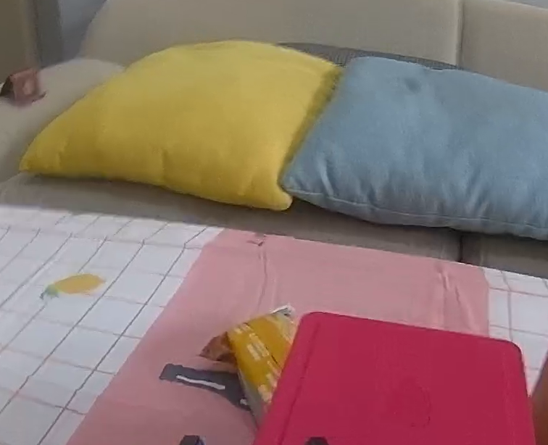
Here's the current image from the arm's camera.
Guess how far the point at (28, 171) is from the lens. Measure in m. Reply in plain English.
The depth of the point at (28, 171) is 0.785 metres.
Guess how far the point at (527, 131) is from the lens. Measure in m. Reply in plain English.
The depth of the point at (527, 131) is 0.627 metres.
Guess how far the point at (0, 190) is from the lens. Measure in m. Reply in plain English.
The depth of the point at (0, 190) is 0.804 metres.
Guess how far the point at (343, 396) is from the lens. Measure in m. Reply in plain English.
The depth of the point at (343, 396) is 0.224 metres.
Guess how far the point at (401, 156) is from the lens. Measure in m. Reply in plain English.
The depth of the point at (401, 156) is 0.605 metres.
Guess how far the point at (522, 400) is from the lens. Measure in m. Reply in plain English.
The depth of the point at (522, 400) is 0.220 metres.
